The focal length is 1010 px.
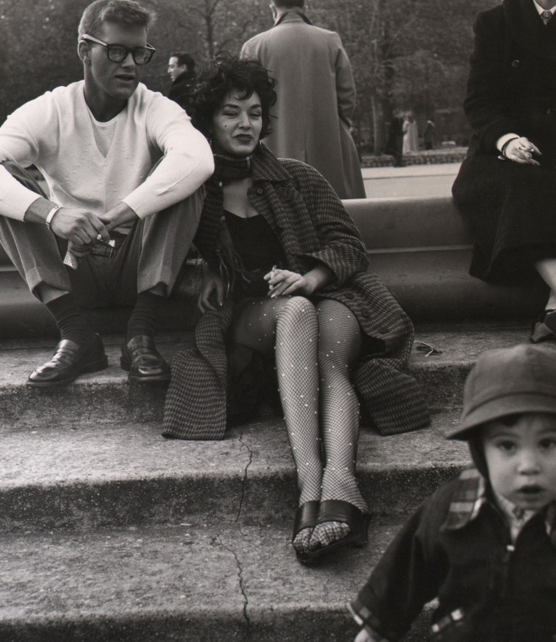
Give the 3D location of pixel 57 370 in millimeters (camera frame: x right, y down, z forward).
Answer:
(-851, 192, 3914)

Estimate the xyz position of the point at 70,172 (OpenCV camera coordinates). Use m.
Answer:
(-0.87, -0.62, 4.25)

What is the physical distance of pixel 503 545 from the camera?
203 cm

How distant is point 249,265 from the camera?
3922mm

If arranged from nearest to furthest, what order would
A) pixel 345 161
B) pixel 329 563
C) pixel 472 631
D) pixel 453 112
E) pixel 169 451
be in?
pixel 472 631, pixel 329 563, pixel 169 451, pixel 345 161, pixel 453 112

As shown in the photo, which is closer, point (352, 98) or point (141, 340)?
point (141, 340)

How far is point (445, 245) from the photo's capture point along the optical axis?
4.67 metres

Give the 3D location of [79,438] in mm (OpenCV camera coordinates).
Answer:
(-744, 438, 3796)

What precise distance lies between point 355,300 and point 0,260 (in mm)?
1891

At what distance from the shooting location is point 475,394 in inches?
79.7

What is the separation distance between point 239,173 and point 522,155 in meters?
1.18

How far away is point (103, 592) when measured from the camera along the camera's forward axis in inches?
114

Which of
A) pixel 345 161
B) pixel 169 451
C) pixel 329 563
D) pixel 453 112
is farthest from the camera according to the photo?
pixel 453 112

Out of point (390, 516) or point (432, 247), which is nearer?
point (390, 516)

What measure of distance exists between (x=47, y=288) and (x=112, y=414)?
564mm

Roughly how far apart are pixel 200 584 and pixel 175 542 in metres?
0.31

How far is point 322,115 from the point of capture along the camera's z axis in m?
6.91

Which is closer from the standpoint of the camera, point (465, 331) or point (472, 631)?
point (472, 631)

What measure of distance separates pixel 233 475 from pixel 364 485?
0.43 m

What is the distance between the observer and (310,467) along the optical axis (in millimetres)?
3149

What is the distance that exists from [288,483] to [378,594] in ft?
3.94

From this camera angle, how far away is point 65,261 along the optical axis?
4152mm

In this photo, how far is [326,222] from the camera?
3.95 m
